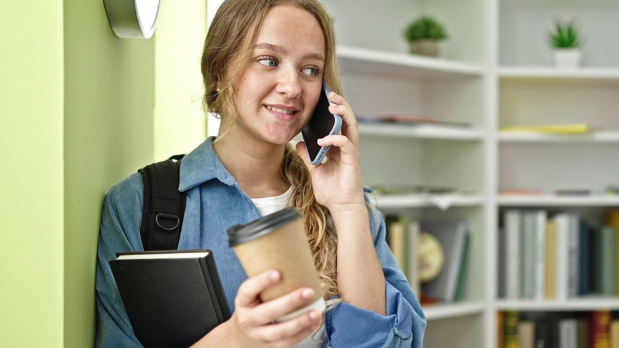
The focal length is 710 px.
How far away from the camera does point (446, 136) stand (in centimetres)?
274

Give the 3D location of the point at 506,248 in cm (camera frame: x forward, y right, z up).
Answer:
(290, 81, -31)

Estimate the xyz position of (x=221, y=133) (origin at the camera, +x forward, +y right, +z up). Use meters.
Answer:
(1.28, -0.16, 0.07)

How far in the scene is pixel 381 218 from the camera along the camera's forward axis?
1.32 meters

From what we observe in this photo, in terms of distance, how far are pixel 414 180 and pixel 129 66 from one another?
194cm

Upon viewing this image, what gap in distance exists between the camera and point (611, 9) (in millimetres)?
3212

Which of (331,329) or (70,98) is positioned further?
(331,329)

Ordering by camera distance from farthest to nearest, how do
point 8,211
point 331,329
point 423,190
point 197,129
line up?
point 423,190
point 197,129
point 331,329
point 8,211

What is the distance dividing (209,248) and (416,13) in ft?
7.26

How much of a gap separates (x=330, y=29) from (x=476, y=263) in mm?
1850

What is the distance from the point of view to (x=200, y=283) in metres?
0.94

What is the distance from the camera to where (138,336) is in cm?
107

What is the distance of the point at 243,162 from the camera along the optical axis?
1269mm

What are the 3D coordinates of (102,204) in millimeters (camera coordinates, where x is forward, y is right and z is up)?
(1149, -329, -49)

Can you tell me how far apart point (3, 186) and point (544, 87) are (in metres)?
2.74

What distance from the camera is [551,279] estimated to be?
291cm

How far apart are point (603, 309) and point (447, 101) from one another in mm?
1091

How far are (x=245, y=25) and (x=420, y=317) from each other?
576 millimetres

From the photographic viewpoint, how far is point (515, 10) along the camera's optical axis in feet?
10.5

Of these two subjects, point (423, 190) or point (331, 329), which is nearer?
point (331, 329)

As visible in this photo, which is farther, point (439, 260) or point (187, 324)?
point (439, 260)

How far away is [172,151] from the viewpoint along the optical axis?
5.76 feet

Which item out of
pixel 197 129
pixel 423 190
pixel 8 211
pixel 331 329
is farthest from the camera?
pixel 423 190
